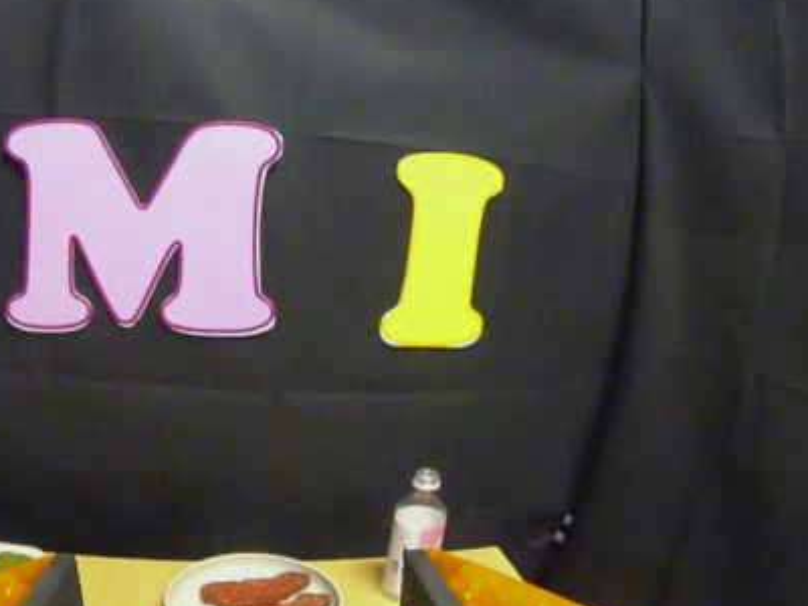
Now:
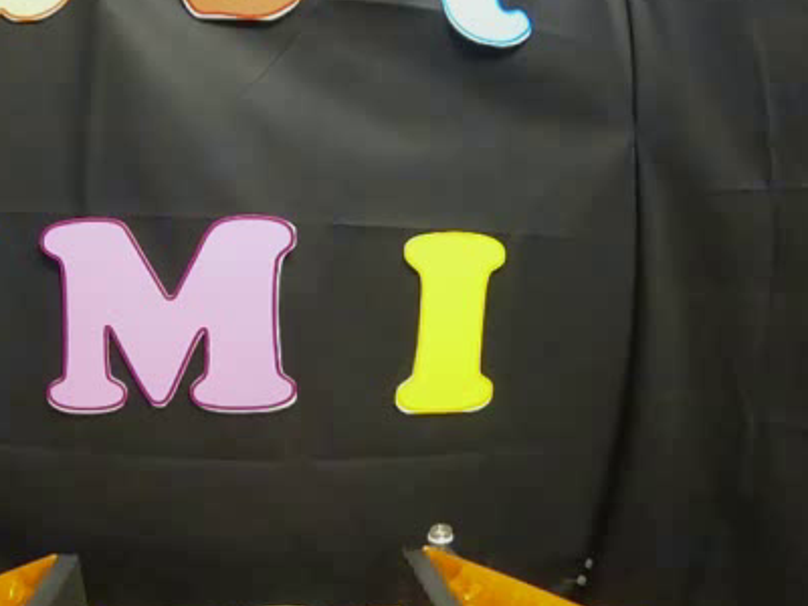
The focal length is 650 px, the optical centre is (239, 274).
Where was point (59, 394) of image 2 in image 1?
[18, 310]
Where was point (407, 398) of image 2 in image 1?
[391, 329]
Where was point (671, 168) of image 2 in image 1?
[678, 110]
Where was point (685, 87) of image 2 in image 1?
[697, 30]
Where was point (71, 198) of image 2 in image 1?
[40, 98]
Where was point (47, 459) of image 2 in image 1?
[2, 382]
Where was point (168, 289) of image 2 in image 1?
[141, 198]
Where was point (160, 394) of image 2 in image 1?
[127, 313]
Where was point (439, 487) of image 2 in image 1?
[421, 427]
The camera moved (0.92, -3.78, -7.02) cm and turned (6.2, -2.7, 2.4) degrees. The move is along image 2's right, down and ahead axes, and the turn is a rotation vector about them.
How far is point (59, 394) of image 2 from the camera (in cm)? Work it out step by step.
In image 1: (18, 310)
Lens distortion: too large to triangulate
Depth by eye: about 89.9 cm
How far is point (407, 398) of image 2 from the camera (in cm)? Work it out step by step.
In image 1: (391, 329)
Lens distortion: too large to triangulate
Depth by eye: about 92.8 cm
